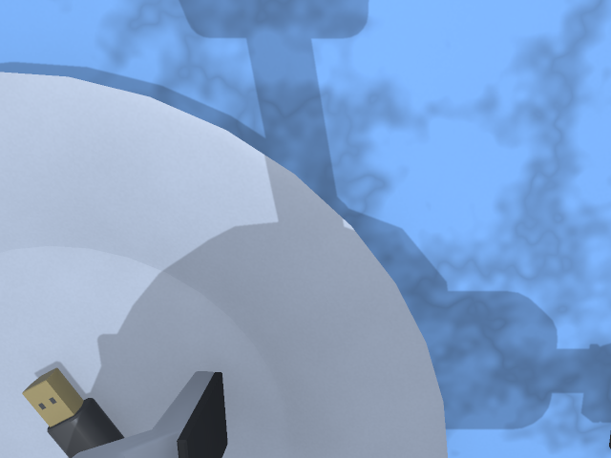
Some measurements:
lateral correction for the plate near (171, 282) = Left by 6.4 cm.
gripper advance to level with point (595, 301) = 0.8 cm.
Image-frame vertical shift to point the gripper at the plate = Up.
